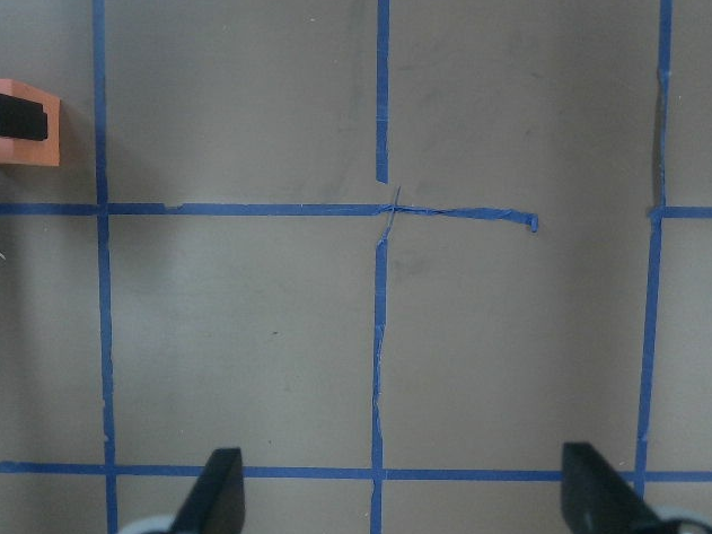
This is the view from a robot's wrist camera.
Query: What's the depth of the spot at pixel (583, 112) in this frame?
Result: 43.8 cm
Query: I want to know how far the spot at pixel (353, 286) is from the camera.
Result: 45.6 cm
Query: Where along the depth axis is the spot at pixel (554, 239), counting from the camera?
Result: 44.9 cm
Query: Could you tell me how far apart the spot at pixel (353, 286) and the spot at pixel (72, 43) really are?
Result: 31.4 cm
Query: Say the depth of the spot at pixel (155, 200).
Result: 45.2 cm
Query: How far back from the lens is the spot at pixel (395, 154)?
Result: 44.5 cm
Query: Between the spot at pixel (554, 239) and the spot at pixel (583, 112), what's the distance?
Result: 10.9 cm
